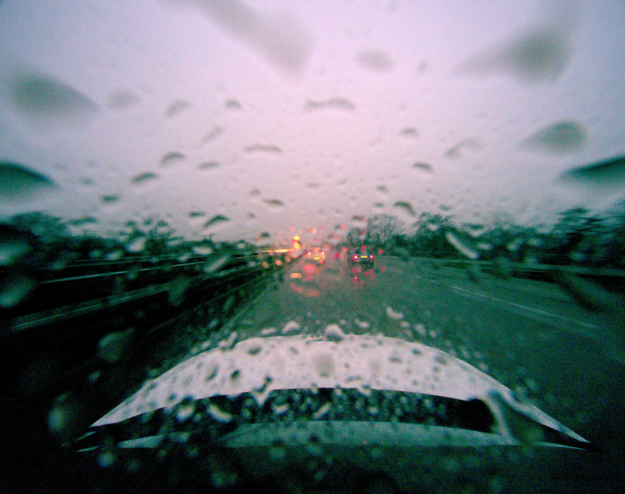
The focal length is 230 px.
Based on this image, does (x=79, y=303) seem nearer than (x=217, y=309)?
Yes

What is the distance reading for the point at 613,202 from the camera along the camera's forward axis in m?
18.0

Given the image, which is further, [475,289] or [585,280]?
[585,280]

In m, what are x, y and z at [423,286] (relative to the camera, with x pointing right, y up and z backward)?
(3.98, -1.50, -8.74)

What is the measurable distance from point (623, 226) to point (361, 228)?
61.7 ft

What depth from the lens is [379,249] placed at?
1661 cm

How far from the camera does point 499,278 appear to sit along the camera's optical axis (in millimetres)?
10548

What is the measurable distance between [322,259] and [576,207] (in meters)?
38.9

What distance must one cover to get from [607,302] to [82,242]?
186 ft

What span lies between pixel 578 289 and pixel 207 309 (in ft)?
38.0

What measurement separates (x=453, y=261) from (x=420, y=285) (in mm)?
13276

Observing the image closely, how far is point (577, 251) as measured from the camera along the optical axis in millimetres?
20398

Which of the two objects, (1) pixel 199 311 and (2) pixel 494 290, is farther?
(2) pixel 494 290

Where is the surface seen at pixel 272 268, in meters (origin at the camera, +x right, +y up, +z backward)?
(-3.09, -1.54, -16.23)

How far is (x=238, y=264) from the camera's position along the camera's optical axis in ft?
32.8

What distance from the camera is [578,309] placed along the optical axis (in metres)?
5.45

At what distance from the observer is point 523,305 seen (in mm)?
5879

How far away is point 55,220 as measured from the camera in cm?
3849

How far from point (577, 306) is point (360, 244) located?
11636mm

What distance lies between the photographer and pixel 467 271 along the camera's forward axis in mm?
13541

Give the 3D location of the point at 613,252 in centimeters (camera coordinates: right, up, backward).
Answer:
(2396, -57, -1891)

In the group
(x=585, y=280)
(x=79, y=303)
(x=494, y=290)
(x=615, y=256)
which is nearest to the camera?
(x=79, y=303)

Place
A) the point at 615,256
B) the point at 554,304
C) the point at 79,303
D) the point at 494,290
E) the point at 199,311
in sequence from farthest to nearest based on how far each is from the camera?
the point at 615,256 > the point at 494,290 > the point at 554,304 > the point at 199,311 > the point at 79,303
